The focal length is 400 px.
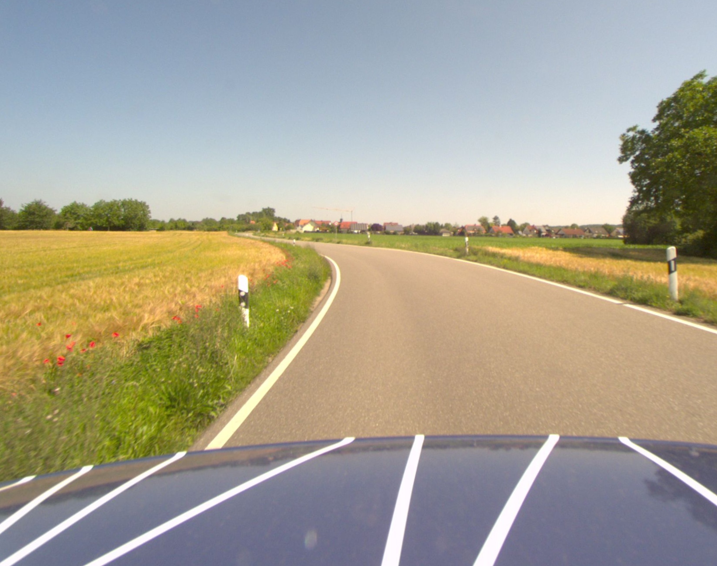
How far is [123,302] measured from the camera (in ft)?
34.9

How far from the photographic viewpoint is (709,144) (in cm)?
2077

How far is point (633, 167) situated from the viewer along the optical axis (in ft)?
97.5

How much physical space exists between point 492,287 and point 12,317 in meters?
10.3

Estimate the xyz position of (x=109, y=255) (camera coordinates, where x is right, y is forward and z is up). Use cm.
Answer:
(-1576, 2870, 194)

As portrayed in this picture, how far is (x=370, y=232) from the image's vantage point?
132 feet

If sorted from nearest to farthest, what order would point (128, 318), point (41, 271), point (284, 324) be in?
1. point (284, 324)
2. point (128, 318)
3. point (41, 271)

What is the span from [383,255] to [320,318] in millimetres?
17798

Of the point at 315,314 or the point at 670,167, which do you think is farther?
the point at 670,167

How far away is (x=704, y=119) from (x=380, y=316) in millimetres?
30752

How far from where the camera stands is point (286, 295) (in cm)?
923

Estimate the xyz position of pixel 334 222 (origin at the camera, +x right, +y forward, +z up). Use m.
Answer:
(-2.64, 51.10, 7.79)

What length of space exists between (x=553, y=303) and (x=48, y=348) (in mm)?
8508

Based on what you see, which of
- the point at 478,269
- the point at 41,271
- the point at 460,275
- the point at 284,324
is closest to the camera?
the point at 284,324

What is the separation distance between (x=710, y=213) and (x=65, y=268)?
39.9 m

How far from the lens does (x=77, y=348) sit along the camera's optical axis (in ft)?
20.1

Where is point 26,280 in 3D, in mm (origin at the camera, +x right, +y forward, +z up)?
(-10978, 15520, 216)

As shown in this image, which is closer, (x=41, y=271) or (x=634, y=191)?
(x=41, y=271)

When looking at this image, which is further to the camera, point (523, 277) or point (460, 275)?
point (460, 275)

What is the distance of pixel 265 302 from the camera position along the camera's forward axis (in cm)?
937

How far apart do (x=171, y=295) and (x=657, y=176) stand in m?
33.4

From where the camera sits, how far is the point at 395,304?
8911mm

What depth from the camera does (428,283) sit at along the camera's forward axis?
1206cm
